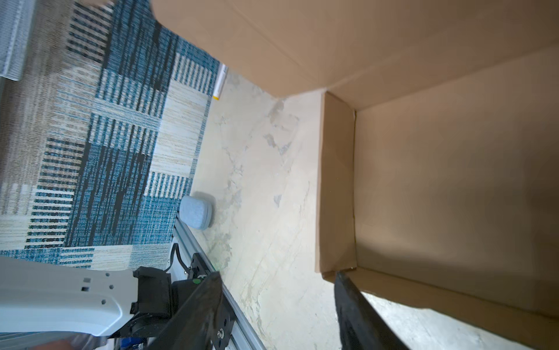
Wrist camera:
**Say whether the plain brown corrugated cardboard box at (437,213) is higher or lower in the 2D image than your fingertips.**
Higher.

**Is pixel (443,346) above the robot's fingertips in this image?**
No.

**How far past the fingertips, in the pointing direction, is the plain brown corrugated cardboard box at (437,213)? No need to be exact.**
61 mm.

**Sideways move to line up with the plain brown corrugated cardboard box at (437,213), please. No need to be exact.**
Right: 124 mm.

